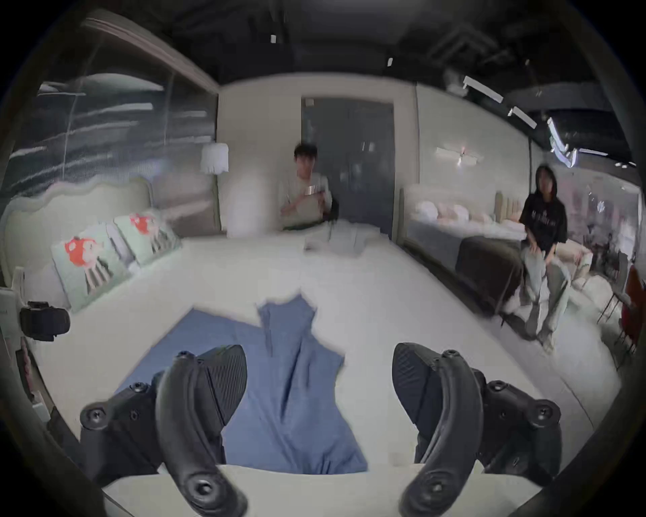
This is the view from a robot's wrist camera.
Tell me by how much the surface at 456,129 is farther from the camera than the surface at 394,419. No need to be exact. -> 214 centimeters.
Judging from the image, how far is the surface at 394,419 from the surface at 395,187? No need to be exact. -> 310 centimeters.
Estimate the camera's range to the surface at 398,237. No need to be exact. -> 299 centimeters.
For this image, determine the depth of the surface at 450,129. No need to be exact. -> 236 centimeters.
